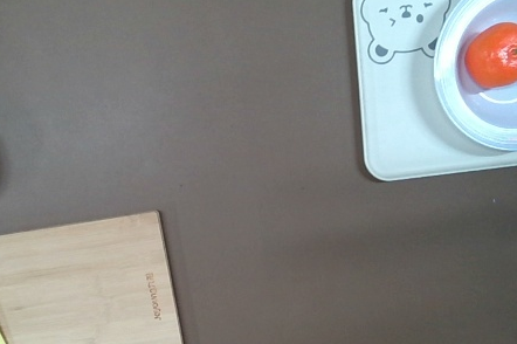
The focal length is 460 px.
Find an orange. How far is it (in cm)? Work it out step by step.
Pixel: (501, 55)
Endpoints: (487, 30), (516, 80)
Size in pixels = √((516 - 487)² + (80 - 30)²) = 58 px
Physical size ≈ 7.2 cm
Distance from the camera = focal length × physical size / size in pixels = 460 × 7.2 / 58 = 57.1 cm
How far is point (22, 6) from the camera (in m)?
0.591
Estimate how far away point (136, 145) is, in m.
0.618
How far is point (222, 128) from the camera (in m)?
0.613
